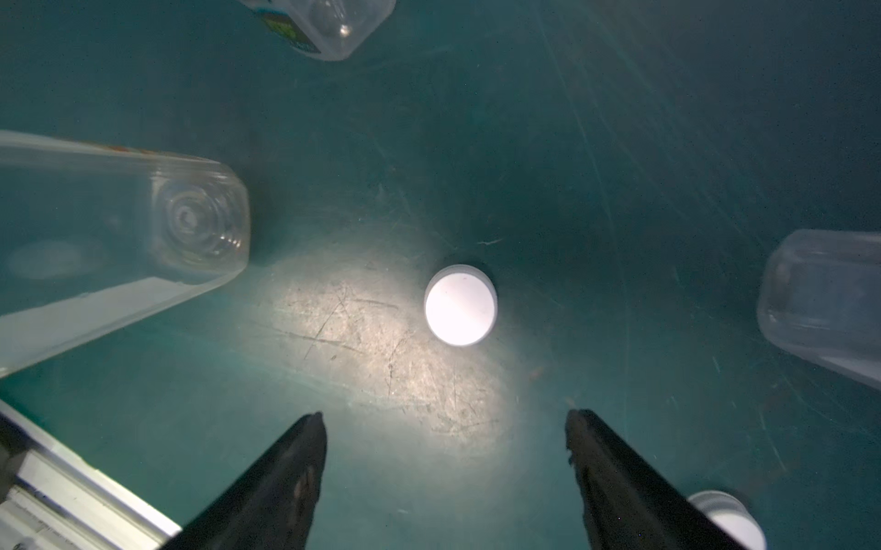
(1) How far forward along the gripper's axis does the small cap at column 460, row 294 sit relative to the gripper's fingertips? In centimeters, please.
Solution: Around 7.8 centimeters forward.
